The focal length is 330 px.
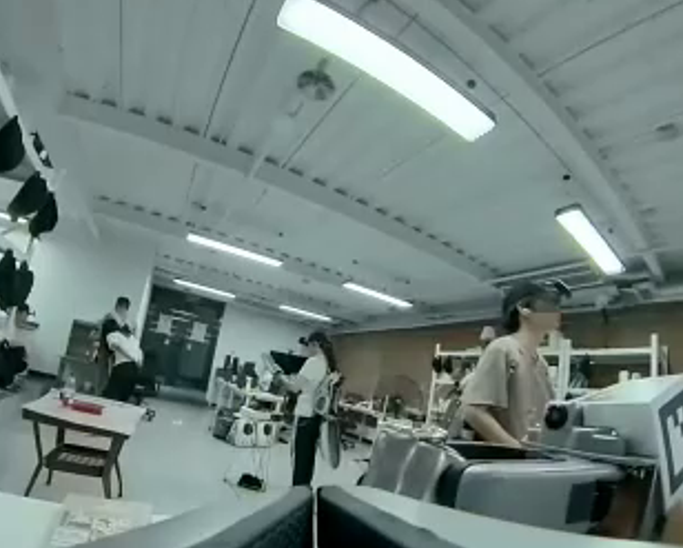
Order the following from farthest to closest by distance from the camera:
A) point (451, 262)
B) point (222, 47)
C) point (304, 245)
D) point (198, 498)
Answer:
point (304, 245)
point (451, 262)
point (198, 498)
point (222, 47)

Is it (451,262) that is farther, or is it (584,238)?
(451,262)

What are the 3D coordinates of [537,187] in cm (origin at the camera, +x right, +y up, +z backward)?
(159.7, 73.5, -257.5)

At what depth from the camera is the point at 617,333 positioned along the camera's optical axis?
10.644 ft

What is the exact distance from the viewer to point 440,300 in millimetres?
5197

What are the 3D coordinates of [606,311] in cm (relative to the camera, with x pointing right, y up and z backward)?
(311.9, -34.8, -342.4)

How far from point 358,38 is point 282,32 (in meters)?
0.64

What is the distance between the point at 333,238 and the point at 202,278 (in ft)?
7.12

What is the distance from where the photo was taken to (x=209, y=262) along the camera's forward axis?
4.81 metres

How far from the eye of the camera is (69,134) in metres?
2.42

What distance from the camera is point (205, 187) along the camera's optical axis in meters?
3.40

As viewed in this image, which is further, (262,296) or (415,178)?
(262,296)

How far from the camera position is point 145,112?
2.36 metres

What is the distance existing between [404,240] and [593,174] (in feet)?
6.14

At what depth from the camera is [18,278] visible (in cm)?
117.8

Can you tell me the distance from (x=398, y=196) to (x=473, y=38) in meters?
1.77

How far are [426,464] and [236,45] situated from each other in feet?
7.61

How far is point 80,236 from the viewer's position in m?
4.09

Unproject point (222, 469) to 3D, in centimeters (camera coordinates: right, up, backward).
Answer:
(-123.7, -204.2, -300.9)

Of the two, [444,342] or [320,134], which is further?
[444,342]

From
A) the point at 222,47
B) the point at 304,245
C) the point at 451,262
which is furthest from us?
the point at 304,245

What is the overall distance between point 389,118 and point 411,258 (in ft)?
7.47

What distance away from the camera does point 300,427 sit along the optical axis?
245.2 cm
